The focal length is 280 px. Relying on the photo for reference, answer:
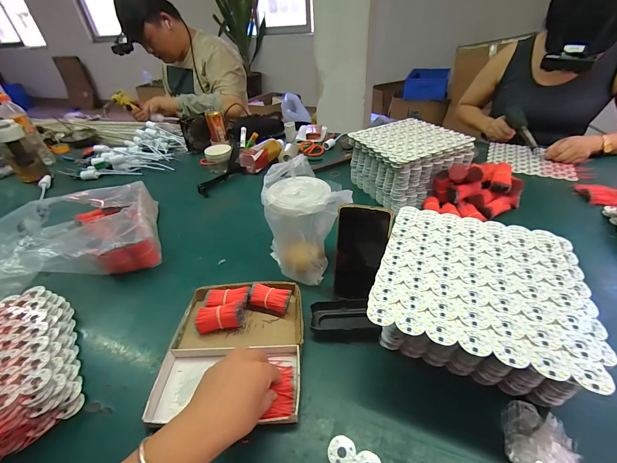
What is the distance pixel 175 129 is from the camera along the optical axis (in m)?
1.149

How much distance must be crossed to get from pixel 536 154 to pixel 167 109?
4.144 feet

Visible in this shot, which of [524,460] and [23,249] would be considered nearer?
[524,460]

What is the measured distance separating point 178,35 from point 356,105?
3.636 feet

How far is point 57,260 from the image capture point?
48.6 cm

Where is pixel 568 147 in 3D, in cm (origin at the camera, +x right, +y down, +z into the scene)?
(69.7, -22.5, 76.2)

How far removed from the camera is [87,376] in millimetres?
409

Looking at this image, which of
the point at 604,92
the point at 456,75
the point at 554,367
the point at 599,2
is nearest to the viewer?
the point at 554,367

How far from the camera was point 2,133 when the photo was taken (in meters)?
0.786

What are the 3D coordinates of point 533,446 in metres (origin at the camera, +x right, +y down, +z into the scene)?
(0.233, 0.222, 0.294)

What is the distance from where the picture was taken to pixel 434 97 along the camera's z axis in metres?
2.166

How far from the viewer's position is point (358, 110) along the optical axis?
184.2 centimetres

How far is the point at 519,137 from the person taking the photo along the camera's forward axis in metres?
0.883

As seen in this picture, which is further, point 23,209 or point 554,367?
point 23,209

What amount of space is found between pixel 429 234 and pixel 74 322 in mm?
600

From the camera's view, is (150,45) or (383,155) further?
(150,45)

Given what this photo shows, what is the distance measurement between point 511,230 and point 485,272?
108 millimetres

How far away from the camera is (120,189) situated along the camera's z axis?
2.348 feet

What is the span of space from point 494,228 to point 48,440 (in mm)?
653

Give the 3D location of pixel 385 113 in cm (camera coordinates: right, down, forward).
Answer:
(65.9, -100.3, 242.6)

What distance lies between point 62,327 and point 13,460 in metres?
0.165

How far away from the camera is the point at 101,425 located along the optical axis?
0.369 m

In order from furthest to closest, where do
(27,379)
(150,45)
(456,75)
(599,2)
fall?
(456,75), (150,45), (599,2), (27,379)
